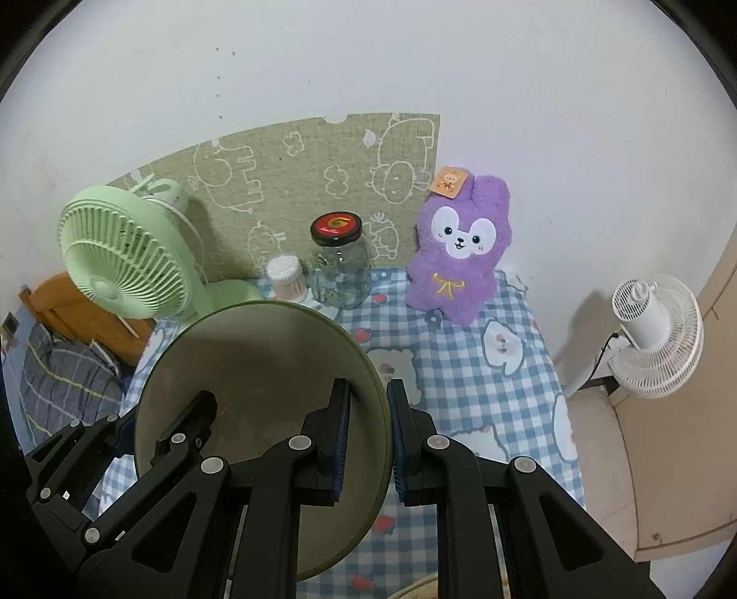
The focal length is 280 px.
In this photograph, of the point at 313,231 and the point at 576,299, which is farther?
the point at 576,299

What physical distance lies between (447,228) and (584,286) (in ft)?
1.47

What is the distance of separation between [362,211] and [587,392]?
1.31 meters

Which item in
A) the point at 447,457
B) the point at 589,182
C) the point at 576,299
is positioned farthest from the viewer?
the point at 576,299

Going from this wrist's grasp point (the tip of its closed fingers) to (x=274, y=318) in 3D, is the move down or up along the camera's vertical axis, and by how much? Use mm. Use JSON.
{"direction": "up", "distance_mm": 35}

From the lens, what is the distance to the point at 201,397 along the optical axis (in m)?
0.13

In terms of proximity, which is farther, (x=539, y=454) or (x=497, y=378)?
(x=497, y=378)

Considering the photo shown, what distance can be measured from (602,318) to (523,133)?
2.047 ft

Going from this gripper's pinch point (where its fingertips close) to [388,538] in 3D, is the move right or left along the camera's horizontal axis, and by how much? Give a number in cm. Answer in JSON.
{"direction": "right", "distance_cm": 2.3}

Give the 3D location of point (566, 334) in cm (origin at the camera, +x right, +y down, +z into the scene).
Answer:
(57.7, 5.3, 67.2)

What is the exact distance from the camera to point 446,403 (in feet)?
1.13

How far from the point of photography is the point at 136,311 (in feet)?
0.88

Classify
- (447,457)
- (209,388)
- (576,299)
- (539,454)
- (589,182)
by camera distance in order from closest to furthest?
(447,457) → (209,388) → (539,454) → (589,182) → (576,299)

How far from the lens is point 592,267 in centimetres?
48.7

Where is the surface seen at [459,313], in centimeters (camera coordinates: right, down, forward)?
(13.7, -0.5, 40.5)

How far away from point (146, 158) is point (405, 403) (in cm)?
52.4

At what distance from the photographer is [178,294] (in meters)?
0.28

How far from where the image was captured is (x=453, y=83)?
0.26 meters

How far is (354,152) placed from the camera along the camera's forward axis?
1.149 ft

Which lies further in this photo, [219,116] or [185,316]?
[185,316]

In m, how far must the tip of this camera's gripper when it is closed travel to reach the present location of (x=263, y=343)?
0.06

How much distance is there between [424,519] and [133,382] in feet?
1.68

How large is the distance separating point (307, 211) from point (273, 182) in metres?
0.07

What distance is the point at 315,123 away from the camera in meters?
0.32

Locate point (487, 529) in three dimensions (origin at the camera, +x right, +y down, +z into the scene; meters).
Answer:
(0.027, 0.047, 0.045)

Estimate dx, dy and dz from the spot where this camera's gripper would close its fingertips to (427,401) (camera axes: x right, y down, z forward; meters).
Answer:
(0.077, 0.072, 0.217)

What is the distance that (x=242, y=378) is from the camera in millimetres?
150
